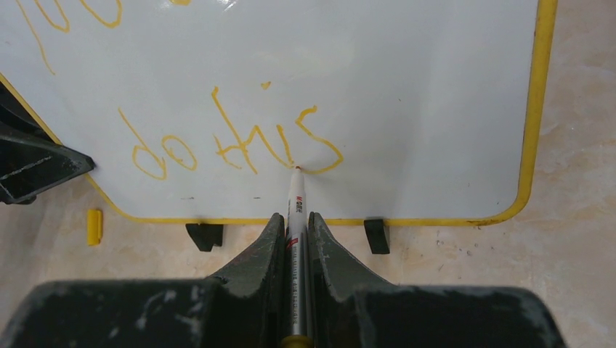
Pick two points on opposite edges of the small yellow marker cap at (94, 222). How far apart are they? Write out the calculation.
True size ≈ 4.0 cm
Edge pixels: (94, 209), (94, 244)
Apparent size = 244 - 209 = 35 px
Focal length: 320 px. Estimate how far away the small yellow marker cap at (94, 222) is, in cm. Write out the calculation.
Distance from the camera = focal length * true size / apparent size = 320 * 4.0 / 35 = 36.6 cm
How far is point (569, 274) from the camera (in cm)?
19.8
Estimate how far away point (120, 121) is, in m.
0.23
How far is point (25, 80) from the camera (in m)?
0.23
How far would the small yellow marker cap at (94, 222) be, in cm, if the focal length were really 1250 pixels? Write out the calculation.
Distance from the camera = focal length * true size / apparent size = 1250 * 4.0 / 35 = 142.9 cm
